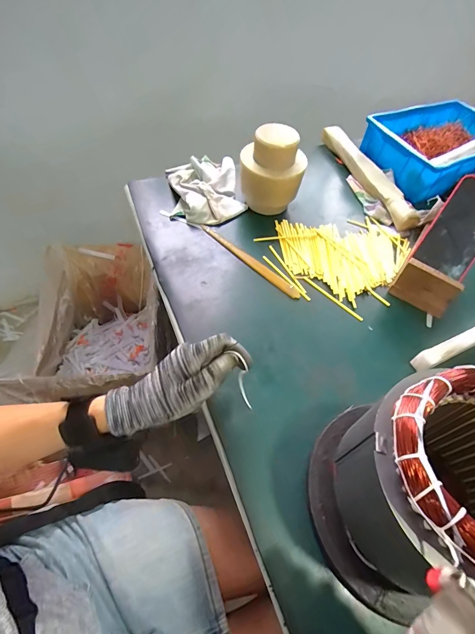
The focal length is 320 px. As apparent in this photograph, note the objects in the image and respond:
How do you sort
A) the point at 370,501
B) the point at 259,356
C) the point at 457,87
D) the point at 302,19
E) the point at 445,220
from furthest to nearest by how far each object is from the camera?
the point at 457,87, the point at 302,19, the point at 445,220, the point at 259,356, the point at 370,501

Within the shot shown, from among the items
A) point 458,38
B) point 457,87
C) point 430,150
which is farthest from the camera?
point 457,87

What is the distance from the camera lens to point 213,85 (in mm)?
1272

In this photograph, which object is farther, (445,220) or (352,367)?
(445,220)

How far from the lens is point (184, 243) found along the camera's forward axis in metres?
0.541

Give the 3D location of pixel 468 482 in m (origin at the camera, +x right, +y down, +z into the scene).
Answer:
(0.222, 0.159, 0.313)

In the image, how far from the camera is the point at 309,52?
123.6 centimetres

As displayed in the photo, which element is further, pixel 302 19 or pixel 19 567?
pixel 302 19

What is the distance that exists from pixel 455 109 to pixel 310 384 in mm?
772

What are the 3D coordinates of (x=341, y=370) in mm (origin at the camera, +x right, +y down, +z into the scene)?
(138, 71, 431)

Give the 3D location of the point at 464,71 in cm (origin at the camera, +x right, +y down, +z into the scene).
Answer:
(103.5, -112.2, 148.4)

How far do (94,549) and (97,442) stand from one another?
0.632ft

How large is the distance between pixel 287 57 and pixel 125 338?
48.05 inches

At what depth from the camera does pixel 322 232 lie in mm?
566

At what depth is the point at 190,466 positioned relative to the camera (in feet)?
3.289

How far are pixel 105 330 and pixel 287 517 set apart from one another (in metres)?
0.856

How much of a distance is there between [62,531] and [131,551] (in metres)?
0.091

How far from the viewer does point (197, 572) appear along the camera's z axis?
431mm

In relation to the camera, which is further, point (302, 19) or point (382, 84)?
point (382, 84)

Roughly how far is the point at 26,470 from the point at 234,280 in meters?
0.456

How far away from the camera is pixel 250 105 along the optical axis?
1462mm

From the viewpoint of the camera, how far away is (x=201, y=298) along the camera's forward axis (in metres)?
0.479

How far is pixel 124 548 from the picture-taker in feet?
1.403
